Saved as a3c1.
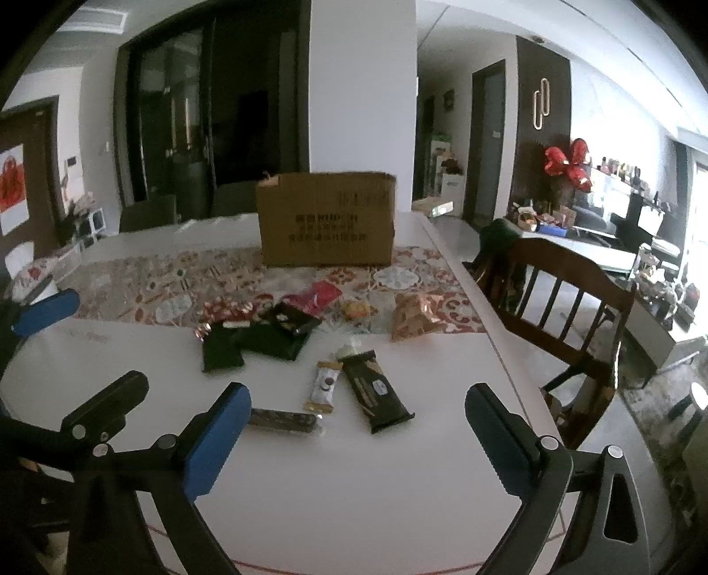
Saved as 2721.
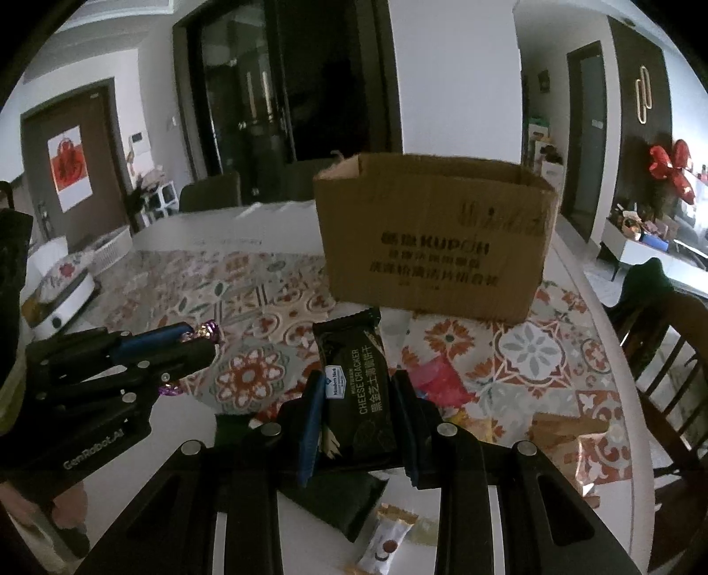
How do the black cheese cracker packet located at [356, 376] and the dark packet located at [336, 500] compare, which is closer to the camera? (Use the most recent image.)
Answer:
Weighing the black cheese cracker packet located at [356, 376] against the dark packet located at [336, 500] for camera distance, the nearer is the black cheese cracker packet.
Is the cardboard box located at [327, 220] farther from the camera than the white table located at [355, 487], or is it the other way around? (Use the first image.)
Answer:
For the cardboard box located at [327, 220] versus the white table located at [355, 487], the deeper object is the cardboard box.
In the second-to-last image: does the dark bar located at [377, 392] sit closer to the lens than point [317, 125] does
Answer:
yes
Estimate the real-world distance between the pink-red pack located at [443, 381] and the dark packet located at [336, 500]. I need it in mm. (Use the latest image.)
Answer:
The pink-red pack located at [443, 381] and the dark packet located at [336, 500] sit about 121 millimetres from each other.
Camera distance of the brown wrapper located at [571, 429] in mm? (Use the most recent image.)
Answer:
The estimated depth of the brown wrapper located at [571, 429] from the camera is 135 millimetres.
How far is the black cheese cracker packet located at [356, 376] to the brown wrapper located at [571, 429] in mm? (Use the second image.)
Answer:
Taking depth into account, the black cheese cracker packet located at [356, 376] and the brown wrapper located at [571, 429] are 165 millimetres apart.
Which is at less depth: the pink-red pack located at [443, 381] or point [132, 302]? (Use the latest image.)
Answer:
Depth-wise, of the pink-red pack located at [443, 381] and point [132, 302], the nearer is the pink-red pack located at [443, 381].
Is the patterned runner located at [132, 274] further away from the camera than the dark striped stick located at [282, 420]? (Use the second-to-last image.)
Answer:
yes
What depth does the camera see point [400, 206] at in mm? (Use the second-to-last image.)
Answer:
The camera sees point [400, 206] at a depth of 1552 millimetres.
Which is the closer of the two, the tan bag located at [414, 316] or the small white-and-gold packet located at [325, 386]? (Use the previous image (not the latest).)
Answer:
Of the tan bag located at [414, 316] and the small white-and-gold packet located at [325, 386], nearest the camera position is the small white-and-gold packet.
